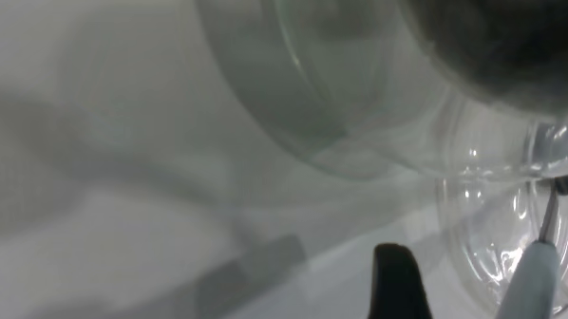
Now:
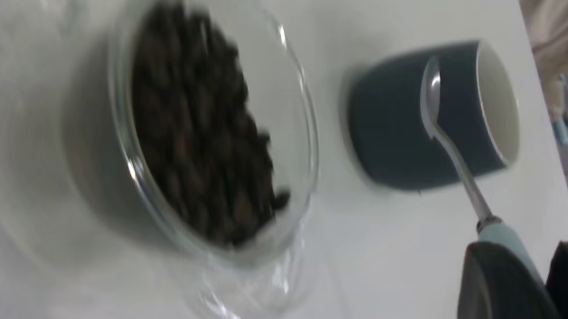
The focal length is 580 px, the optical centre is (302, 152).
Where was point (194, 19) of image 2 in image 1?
out of view
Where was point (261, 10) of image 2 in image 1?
out of view
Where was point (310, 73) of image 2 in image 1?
out of view
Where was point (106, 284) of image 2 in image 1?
[362, 174]
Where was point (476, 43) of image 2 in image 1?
out of view
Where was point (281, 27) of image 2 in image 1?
out of view
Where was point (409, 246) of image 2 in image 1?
out of view
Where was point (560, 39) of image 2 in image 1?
out of view
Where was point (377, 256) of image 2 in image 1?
out of view
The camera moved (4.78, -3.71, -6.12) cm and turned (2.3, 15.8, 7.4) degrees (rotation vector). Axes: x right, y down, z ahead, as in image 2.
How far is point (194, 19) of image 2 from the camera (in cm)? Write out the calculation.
Same point in image 1: out of view, so can't triangulate
Depth ≈ 18.1 cm
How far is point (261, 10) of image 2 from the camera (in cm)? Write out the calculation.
Same point in image 1: out of view, so can't triangulate
Depth ≈ 33.2 cm
